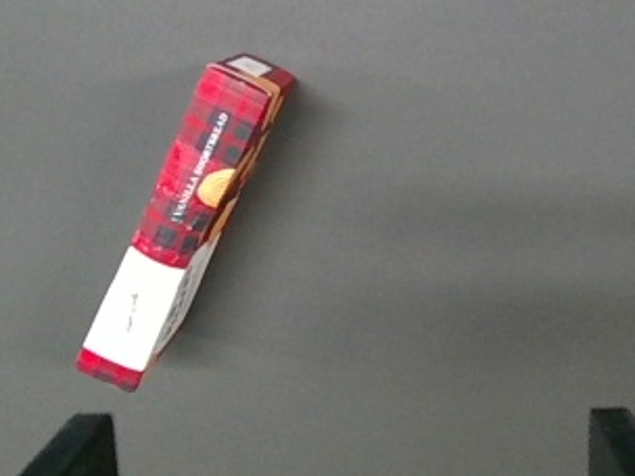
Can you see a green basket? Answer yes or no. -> No
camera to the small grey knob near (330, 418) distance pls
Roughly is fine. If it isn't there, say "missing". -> missing
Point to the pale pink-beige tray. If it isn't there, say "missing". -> missing
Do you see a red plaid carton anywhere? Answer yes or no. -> Yes
